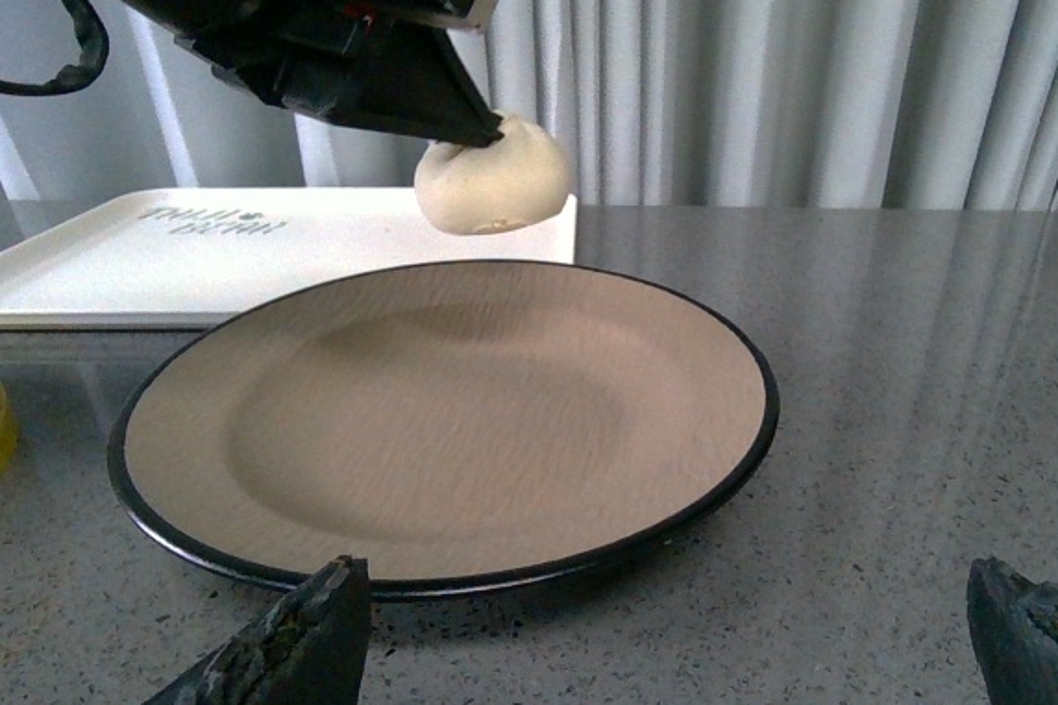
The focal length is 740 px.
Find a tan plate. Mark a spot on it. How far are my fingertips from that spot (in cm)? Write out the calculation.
Where the fingertips would meet: pixel (650, 579), depth ≈ 10.0 cm
Tan plate: pixel (474, 424), depth ≈ 29.7 cm
Ahead = object depth - fingertip depth = 29.7 - 10.0 = 19.7 cm
Right of the fingertips ≈ -5.5 cm
Down from the fingertips ≈ -1.8 cm
Total distance = √(ahead² + right² + down²) = √(19.7² + (-5.5)² + (-1.8)²) = 20.5 cm
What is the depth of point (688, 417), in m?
0.263
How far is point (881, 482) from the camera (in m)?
0.296
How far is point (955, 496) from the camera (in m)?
0.288
